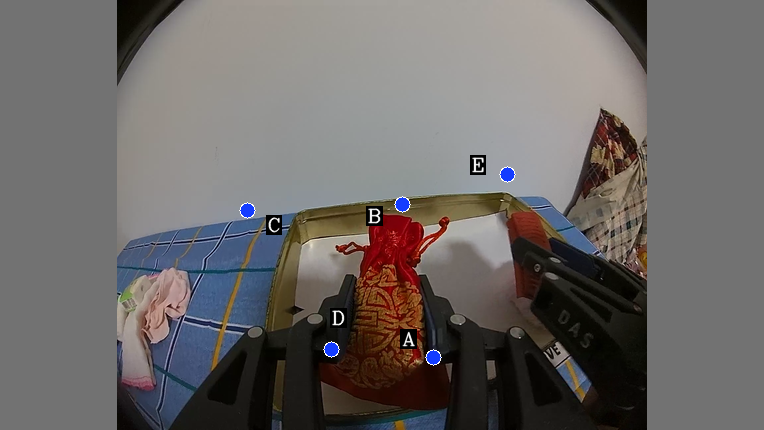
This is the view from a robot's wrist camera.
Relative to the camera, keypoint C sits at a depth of 28.6 centimetres.
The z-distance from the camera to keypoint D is 6.5 centimetres.
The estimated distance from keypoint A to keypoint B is 19.6 centimetres.
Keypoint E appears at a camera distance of 33.2 centimetres.
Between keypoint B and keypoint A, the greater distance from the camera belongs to keypoint B.
